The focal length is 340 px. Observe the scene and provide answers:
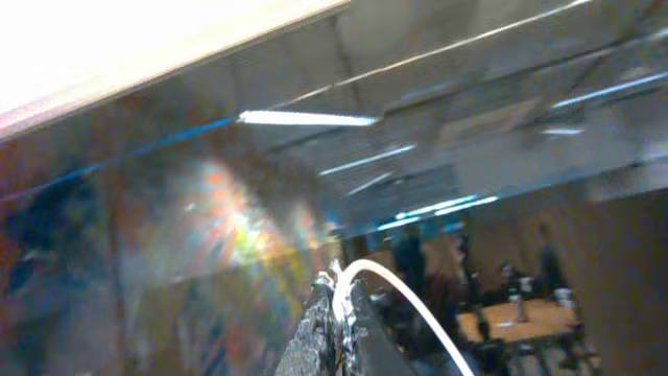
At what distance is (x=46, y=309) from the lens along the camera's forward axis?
4.599 ft

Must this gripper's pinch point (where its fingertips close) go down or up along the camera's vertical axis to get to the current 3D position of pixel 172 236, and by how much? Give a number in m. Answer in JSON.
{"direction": "down", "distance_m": 0.204}

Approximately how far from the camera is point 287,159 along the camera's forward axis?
185.4 centimetres

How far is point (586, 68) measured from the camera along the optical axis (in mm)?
1642

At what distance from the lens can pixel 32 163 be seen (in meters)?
1.402

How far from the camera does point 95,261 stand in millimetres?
1471

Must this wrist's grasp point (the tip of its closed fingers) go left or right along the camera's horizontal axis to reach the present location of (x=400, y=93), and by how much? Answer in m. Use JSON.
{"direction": "right", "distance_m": 0.337}

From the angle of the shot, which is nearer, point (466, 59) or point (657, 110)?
point (466, 59)

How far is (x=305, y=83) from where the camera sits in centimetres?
149.7

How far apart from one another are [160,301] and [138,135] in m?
0.743

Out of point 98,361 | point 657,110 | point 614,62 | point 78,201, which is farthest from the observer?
point 657,110

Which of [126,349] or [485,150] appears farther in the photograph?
[485,150]

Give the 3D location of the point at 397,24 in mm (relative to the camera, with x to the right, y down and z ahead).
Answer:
(268, -655, 1364)

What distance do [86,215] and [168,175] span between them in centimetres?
38.4

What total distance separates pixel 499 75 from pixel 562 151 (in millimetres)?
863

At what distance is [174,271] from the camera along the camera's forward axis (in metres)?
1.575

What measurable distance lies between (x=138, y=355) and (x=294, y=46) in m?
1.437

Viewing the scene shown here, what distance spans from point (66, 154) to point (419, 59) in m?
1.574

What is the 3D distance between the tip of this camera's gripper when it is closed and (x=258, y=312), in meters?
1.848

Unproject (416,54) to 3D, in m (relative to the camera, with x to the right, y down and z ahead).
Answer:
(0.381, -0.582, 1.493)

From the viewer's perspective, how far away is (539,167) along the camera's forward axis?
86.89 inches

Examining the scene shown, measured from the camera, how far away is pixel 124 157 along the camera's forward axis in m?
1.533

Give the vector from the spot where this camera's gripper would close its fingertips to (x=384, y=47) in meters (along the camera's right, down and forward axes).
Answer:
(0.230, -0.629, 1.350)

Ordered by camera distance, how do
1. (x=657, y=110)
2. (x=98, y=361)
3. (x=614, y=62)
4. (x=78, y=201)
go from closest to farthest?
(x=98, y=361), (x=78, y=201), (x=614, y=62), (x=657, y=110)

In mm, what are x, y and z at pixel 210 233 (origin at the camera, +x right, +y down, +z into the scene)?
(-607, 237, 1704)

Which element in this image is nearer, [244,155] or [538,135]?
[244,155]

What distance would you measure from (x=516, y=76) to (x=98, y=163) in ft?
6.549
